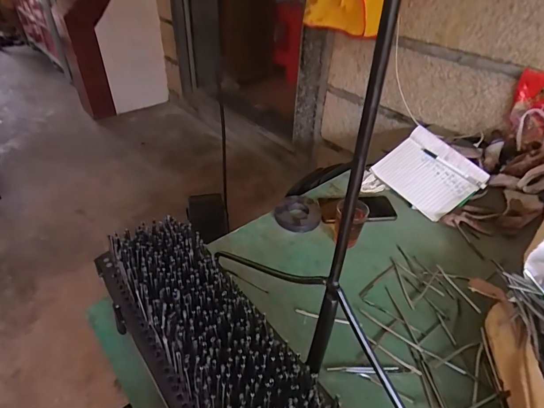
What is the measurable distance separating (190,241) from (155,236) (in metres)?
0.051

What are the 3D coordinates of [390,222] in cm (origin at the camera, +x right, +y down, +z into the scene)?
(24.9, 4.0, 73.9)

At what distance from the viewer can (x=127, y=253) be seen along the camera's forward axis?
47.7 cm

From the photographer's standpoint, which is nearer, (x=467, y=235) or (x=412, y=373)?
(x=412, y=373)

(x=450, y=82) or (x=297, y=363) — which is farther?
(x=450, y=82)

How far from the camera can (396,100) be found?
1.249 m

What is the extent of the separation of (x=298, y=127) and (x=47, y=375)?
133.2cm

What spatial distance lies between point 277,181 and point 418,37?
0.900m

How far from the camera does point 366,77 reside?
1.219 metres

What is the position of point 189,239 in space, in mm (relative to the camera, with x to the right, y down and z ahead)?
(-120, 51, 513)

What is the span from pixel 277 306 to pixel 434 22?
928 mm

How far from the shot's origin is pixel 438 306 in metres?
0.587

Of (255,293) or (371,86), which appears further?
(255,293)

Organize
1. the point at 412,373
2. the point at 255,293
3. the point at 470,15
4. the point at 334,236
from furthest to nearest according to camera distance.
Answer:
the point at 470,15 → the point at 334,236 → the point at 255,293 → the point at 412,373

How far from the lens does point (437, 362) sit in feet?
1.670

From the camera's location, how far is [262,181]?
1790 millimetres

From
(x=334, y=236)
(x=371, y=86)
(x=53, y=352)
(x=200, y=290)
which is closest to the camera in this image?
(x=371, y=86)

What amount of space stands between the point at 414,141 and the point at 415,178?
0.102m

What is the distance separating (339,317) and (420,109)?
852mm

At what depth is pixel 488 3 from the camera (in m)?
0.908

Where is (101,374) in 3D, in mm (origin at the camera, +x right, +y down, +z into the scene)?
(-541, 539, 1114)

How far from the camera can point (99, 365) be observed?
112.8 centimetres

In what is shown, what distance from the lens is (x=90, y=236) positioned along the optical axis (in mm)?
1537
